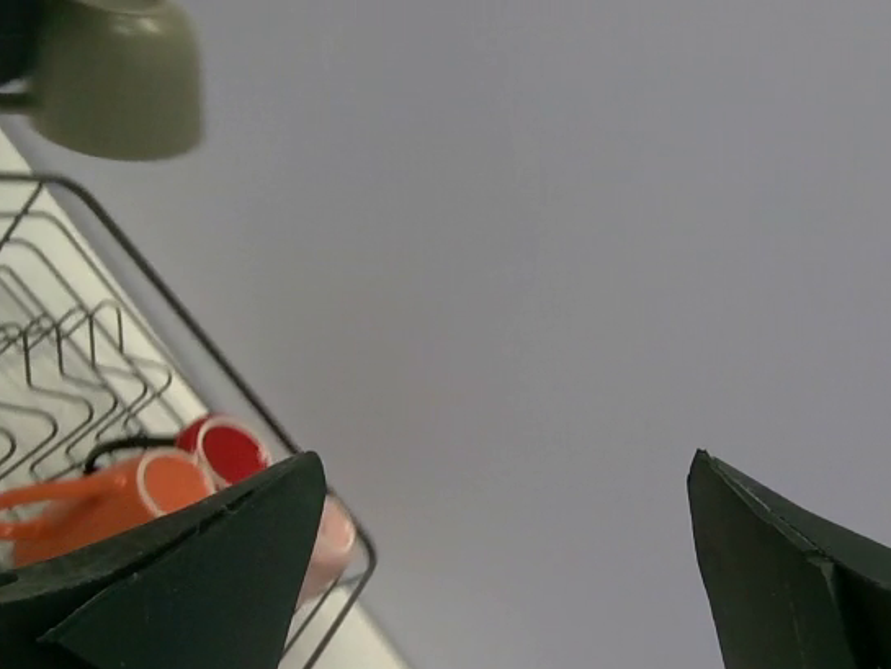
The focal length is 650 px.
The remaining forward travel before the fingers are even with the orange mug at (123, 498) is one hundred thirteen millimetres.
